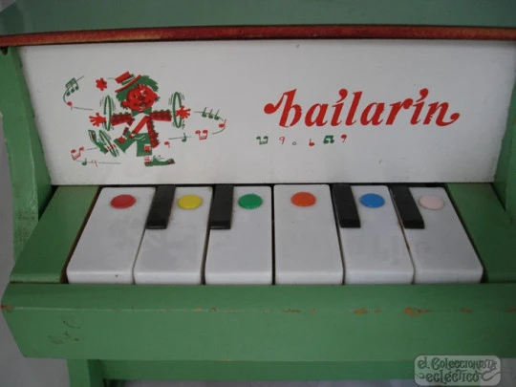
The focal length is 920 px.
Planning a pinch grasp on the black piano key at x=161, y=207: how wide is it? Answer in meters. 0.008m
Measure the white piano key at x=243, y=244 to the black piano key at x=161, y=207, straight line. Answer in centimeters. 3.7cm
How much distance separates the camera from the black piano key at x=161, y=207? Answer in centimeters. 34.6cm
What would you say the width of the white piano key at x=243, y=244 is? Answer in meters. 0.023m
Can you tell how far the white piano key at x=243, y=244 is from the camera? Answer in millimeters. 330mm
